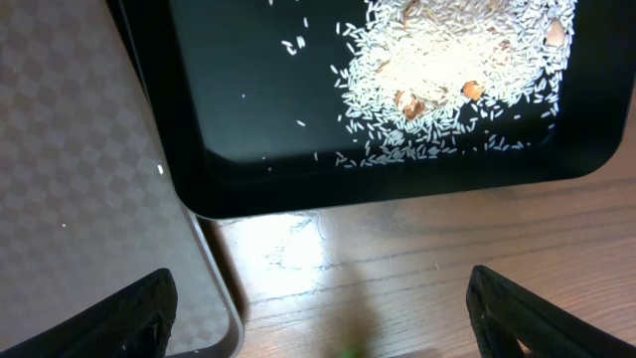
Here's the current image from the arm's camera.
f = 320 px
side shift to align with the black tray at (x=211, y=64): Left by 0.068 metres
forward reach from the fingertips to the black tray: 0.148 metres
vertical error from the gripper's centerline to the black tray, wrist view: Up by 0.051 metres
